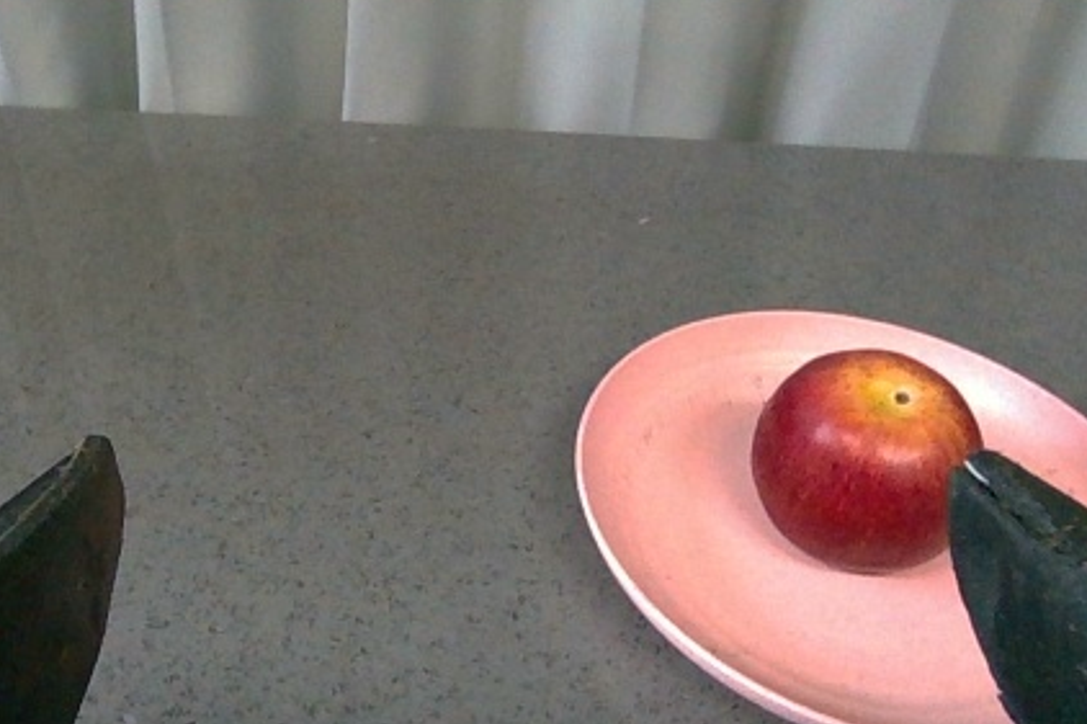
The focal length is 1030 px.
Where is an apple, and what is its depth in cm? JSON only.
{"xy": [864, 431], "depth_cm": 35.7}
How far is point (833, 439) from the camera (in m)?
0.362
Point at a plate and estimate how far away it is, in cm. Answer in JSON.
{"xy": [761, 596], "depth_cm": 37.8}
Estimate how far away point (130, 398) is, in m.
0.484
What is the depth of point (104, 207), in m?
0.644
